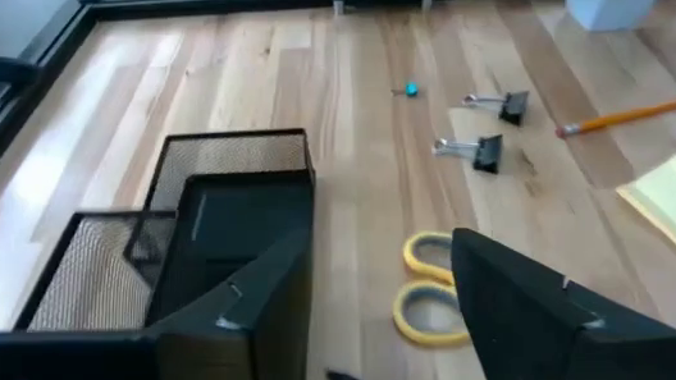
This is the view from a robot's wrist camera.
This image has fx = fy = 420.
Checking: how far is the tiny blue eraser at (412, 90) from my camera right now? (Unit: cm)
39.4 cm.
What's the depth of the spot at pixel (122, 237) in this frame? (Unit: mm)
213 mm.
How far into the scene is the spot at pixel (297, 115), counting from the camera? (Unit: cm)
39.1 cm.
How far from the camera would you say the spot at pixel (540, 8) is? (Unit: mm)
477 mm.
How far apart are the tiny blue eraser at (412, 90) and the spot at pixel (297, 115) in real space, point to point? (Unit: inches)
4.4 in.
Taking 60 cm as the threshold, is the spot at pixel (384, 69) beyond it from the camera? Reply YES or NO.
NO.
